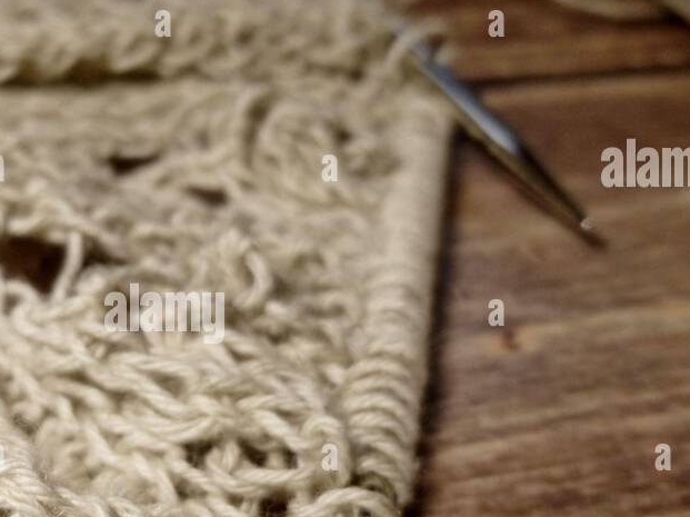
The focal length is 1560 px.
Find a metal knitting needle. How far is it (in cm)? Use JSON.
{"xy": [501, 140], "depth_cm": 16.7}
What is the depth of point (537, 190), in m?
0.17
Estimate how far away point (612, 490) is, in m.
0.14
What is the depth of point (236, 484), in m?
0.13
